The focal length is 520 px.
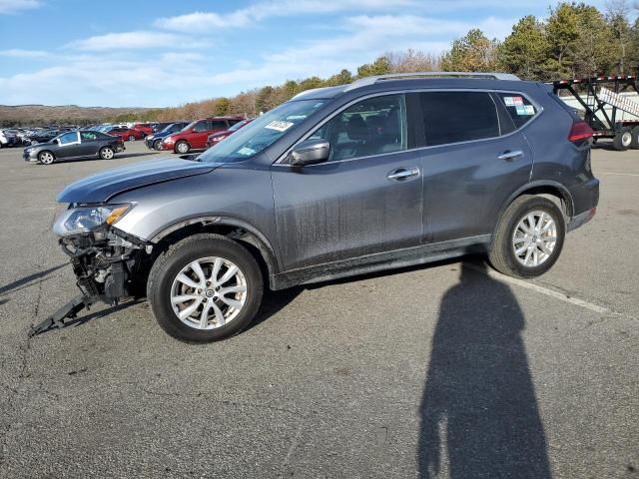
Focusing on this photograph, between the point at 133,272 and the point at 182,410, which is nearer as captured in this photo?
the point at 182,410

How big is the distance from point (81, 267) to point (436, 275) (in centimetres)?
323

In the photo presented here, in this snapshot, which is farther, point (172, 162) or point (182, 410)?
point (172, 162)

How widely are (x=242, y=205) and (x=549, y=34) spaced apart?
1921 inches

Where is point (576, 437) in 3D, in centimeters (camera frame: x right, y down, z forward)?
(131, 101, 265)

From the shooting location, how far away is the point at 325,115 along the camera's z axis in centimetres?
415

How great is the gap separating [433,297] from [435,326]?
0.62m

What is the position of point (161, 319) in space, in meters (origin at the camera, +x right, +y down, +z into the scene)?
(-1.13, 0.57, 3.69)

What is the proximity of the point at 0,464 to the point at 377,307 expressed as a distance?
2.83 meters

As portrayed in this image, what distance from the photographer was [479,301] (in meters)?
4.46

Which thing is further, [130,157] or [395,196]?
[130,157]

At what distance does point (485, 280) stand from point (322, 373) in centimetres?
227

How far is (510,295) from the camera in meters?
4.58

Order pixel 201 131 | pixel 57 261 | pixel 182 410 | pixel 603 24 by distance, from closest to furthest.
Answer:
pixel 182 410 → pixel 57 261 → pixel 201 131 → pixel 603 24

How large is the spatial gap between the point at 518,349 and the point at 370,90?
2.35 m

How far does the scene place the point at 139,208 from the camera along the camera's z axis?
11.8 ft

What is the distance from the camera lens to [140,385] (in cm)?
334

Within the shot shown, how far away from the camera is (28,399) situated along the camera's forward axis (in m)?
3.22

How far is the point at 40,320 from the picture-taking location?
14.7ft

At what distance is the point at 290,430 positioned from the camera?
9.21 feet

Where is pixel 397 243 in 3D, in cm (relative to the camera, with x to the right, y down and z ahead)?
(66, 4, 436)

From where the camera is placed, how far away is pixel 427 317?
13.7 ft

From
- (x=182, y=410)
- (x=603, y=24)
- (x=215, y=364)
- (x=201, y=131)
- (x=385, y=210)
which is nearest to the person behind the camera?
(x=182, y=410)
